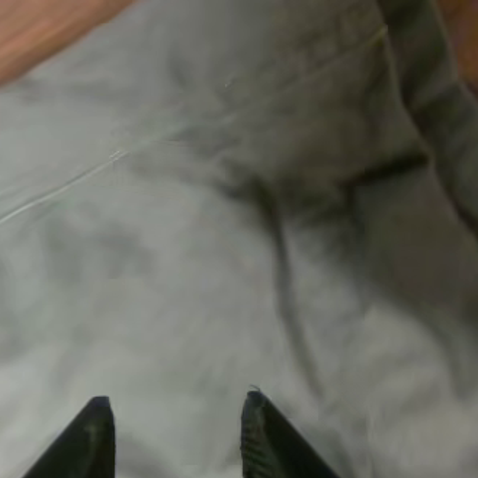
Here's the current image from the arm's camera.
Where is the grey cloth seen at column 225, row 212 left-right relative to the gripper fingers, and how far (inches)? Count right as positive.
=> +0.8
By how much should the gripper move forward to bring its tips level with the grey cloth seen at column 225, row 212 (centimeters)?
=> 10.1
